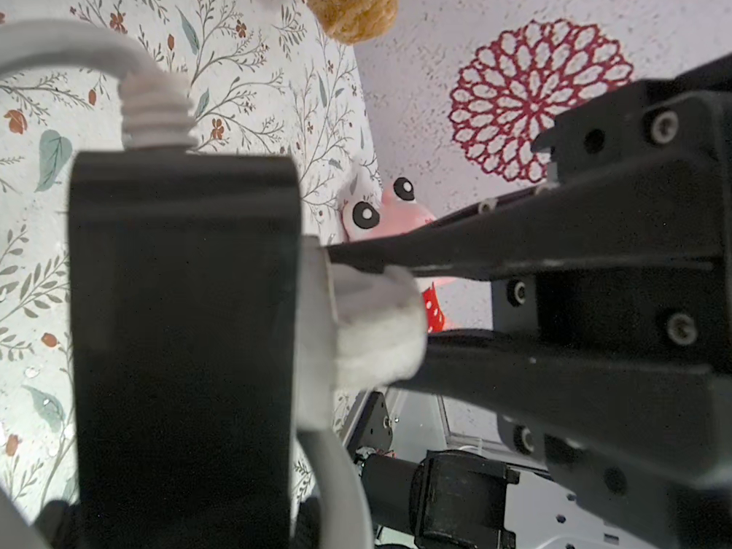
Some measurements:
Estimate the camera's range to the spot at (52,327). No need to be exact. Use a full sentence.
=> In this image, the depth of the spot at (52,327) is roughly 8 inches.
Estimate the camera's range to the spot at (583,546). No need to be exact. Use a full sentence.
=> In this image, the depth of the spot at (583,546) is roughly 17 inches.
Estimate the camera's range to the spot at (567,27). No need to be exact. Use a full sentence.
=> In this image, the depth of the spot at (567,27) is roughly 23 inches.
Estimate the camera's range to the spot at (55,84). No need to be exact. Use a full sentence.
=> In this image, the depth of the spot at (55,84) is roughly 8 inches.
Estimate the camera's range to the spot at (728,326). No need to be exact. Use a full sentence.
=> In this image, the depth of the spot at (728,326) is roughly 4 inches.
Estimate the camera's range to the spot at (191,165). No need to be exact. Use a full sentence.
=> In this image, the depth of the spot at (191,165) is roughly 3 inches.
